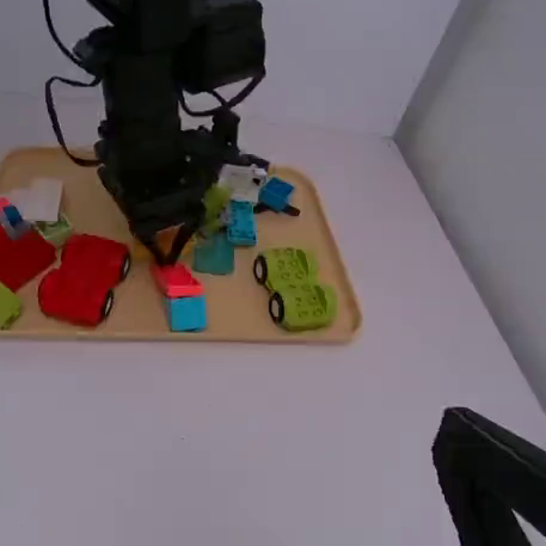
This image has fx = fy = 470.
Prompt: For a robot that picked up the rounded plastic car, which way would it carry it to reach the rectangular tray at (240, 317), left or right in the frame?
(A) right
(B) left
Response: (A) right

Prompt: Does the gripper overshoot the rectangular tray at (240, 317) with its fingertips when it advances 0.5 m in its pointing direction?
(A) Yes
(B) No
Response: (A) Yes

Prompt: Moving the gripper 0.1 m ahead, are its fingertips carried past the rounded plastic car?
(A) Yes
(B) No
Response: (B) No

